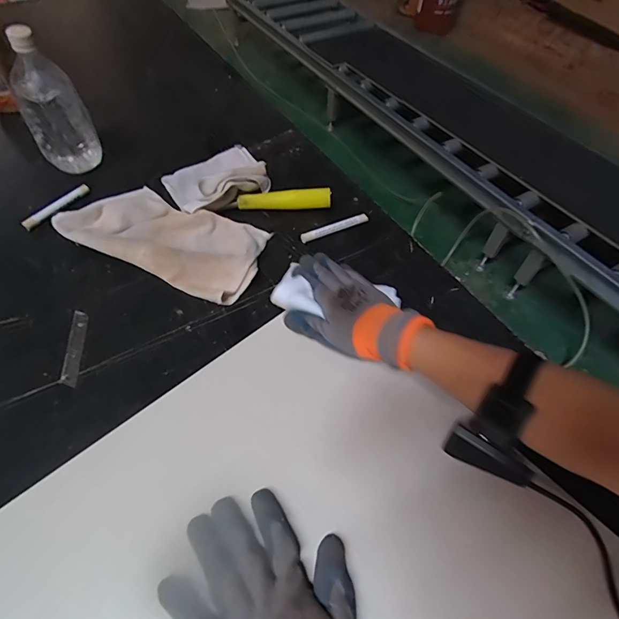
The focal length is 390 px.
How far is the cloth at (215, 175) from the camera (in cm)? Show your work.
Edges: (172, 198), (265, 163)
Actual span ≈ 15.5 cm
Span in the image = √((265 − 172)² + (198 − 163)²) = 99 px
Depth = focal length × actual span ÷ span in the image = 390 × 15.5 ÷ 99 = 61.1 cm
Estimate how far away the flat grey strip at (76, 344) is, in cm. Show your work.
Edges: (82, 311), (67, 386)
Actual span ≈ 8.9 cm
Span in the image = √((82 − 67)² + (386 − 311)²) = 76 px
Depth = focal length × actual span ÷ span in the image = 390 × 8.9 ÷ 76 = 45.7 cm
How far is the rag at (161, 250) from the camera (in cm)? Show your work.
Edges: (59, 212), (251, 282)
Actual span ≈ 28.7 cm
Span in the image = √((251 − 59)² + (282 − 212)²) = 204 px
Depth = focal length × actual span ÷ span in the image = 390 × 28.7 ÷ 204 = 54.9 cm
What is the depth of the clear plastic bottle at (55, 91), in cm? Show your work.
Edges: (9, 25), (88, 172)
Actual span ≈ 24.6 cm
Span in the image = √((88 − 9)² + (172 − 25)²) = 167 px
Depth = focal length × actual span ÷ span in the image = 390 × 24.6 ÷ 167 = 57.4 cm
